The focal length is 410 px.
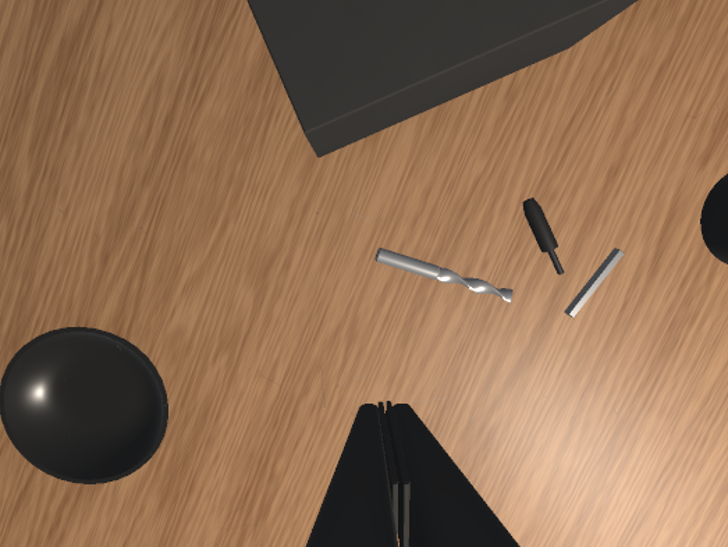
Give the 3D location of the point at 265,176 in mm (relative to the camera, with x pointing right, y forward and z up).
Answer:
(-60, 249, 59)

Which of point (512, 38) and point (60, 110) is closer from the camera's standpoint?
point (512, 38)

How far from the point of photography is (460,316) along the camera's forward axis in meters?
0.27

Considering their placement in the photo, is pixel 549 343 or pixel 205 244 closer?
pixel 205 244

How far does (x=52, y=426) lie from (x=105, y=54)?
0.754ft

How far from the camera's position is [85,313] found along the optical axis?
25.8 centimetres

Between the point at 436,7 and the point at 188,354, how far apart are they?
0.773 feet

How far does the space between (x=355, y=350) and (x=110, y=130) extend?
0.660ft

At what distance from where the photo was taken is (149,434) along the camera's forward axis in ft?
0.85

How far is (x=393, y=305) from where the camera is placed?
10.47 inches

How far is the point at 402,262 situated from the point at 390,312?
0.04m

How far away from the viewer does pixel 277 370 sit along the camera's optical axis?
27.0 centimetres

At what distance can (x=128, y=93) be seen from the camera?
237 millimetres

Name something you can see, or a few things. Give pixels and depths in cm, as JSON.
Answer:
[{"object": "box", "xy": [429, 9], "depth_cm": 15.7}, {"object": "bowl", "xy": [84, 405], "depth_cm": 26.3}, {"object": "plug", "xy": [542, 231], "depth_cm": 25.2}]

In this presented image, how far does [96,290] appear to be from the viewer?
25.5 cm

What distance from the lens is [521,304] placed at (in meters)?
0.27

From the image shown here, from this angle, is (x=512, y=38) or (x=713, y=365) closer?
(x=512, y=38)

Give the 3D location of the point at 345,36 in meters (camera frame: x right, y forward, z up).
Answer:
(-0.007, 0.157, 0.092)
